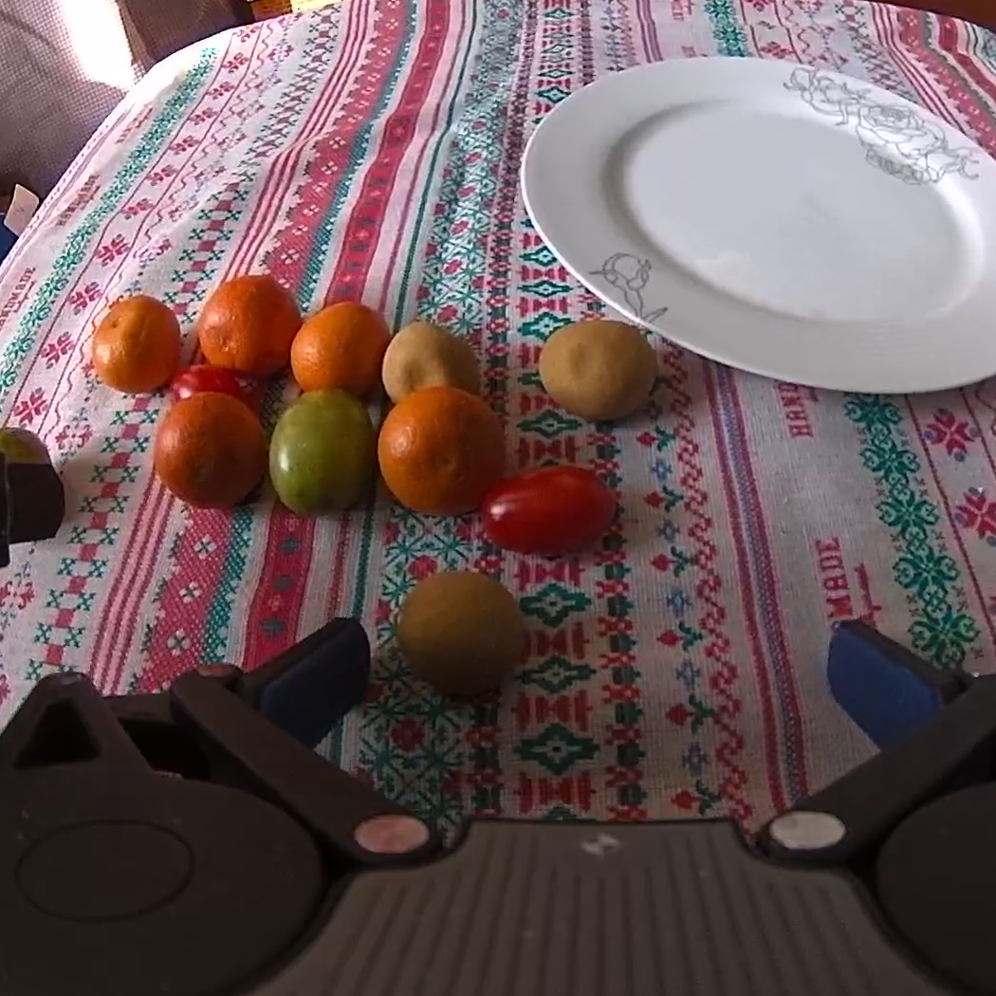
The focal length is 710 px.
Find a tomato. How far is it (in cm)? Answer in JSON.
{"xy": [558, 509], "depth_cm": 16.2}
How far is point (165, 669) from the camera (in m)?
0.15
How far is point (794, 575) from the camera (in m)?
0.17
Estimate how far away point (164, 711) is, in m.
0.08
